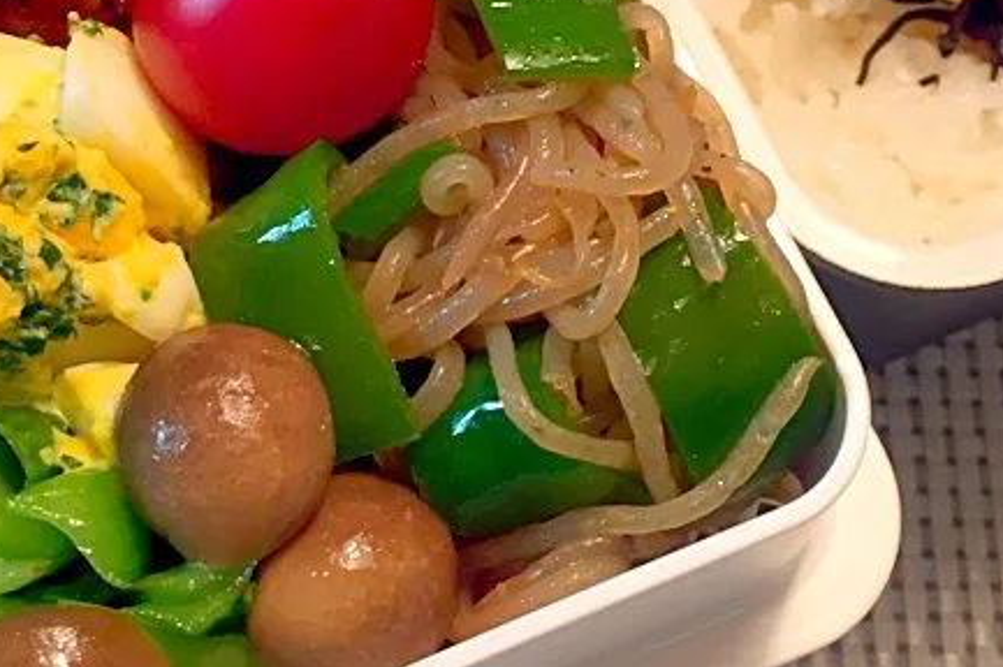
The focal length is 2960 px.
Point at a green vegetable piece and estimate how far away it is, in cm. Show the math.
Location: (304, 297)
Opposite edges: (249, 193), (387, 445)
Span in pixels = sqrt((387 - 249)**2 + (445 - 193)**2) = 287 px
Actual span ~ 2.6 cm
Depth = focal length * actual span / span in pixels = 2960 * 2.6 / 287 = 26.8 cm
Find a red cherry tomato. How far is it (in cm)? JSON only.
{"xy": [286, 10], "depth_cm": 27.5}
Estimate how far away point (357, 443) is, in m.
0.269
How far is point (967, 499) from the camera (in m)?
0.333
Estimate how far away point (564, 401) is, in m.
0.273
